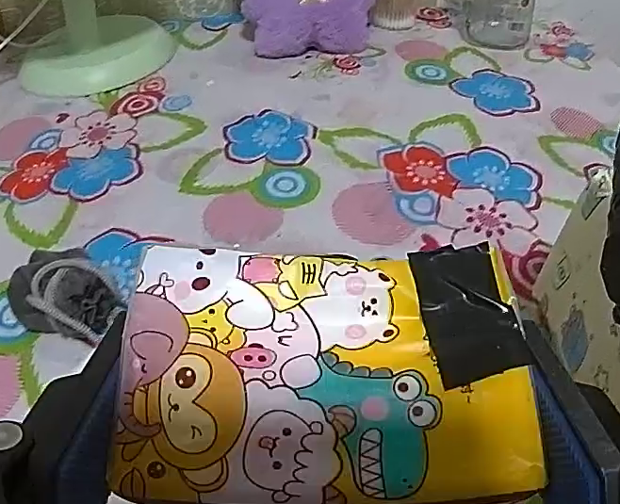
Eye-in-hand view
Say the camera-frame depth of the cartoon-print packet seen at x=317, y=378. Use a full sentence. Looking through the camera, the cartoon-print packet seen at x=317, y=378 is about 9.7 centimeters away.
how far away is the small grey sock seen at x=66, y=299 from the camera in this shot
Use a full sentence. Judging by eye, the small grey sock seen at x=66, y=299 is 28.3 centimeters from the camera.
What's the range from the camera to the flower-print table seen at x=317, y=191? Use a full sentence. In this image, the depth of the flower-print table seen at x=317, y=191 is roughly 39.9 centimeters.
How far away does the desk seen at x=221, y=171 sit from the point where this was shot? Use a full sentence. The image puts the desk seen at x=221, y=171 at a depth of 41.8 centimeters.
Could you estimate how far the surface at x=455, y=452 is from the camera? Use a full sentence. The range from the camera to the surface at x=455, y=452 is 9.0 centimeters.
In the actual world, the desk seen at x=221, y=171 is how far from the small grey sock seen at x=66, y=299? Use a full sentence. The desk seen at x=221, y=171 and the small grey sock seen at x=66, y=299 are 17.1 centimeters apart.
